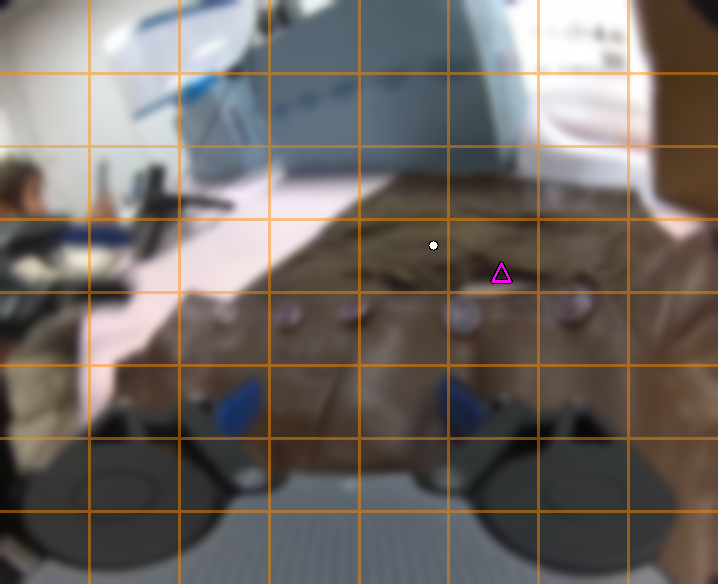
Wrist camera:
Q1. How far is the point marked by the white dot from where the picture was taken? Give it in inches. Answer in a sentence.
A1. From the lens, the point marked by the white dot is about 9.3 inches away.

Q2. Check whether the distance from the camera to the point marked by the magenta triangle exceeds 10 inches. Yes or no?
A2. no

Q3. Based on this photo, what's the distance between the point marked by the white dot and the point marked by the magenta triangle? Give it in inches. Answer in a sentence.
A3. The actual distance between the point marked by the white dot and the point marked by the magenta triangle is close to 2.3 inches.

